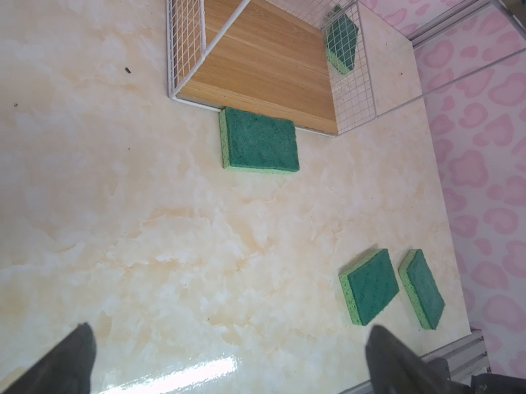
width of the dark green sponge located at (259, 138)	74 millimetres
